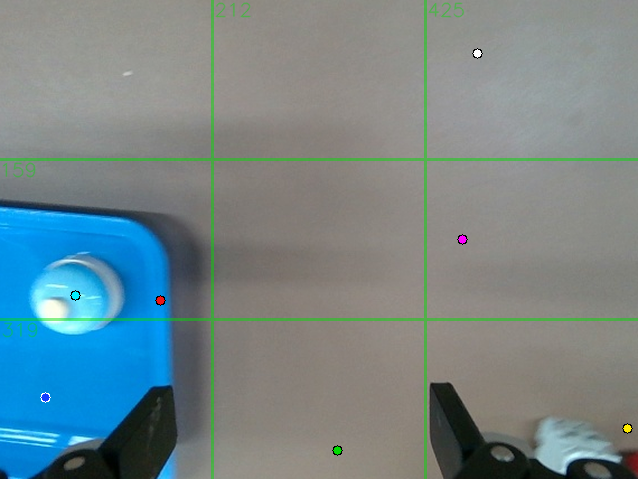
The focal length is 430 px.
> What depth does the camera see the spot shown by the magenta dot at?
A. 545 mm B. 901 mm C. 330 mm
C
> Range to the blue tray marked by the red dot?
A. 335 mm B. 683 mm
A
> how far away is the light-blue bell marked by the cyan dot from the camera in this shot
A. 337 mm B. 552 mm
A
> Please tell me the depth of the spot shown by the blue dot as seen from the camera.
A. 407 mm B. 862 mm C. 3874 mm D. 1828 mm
A
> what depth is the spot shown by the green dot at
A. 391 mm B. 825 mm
A
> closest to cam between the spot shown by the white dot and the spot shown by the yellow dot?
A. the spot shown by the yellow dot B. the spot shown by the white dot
B
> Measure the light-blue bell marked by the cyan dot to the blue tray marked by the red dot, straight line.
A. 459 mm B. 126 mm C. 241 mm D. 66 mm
D
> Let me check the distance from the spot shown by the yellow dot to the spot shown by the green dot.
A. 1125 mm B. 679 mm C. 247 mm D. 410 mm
C
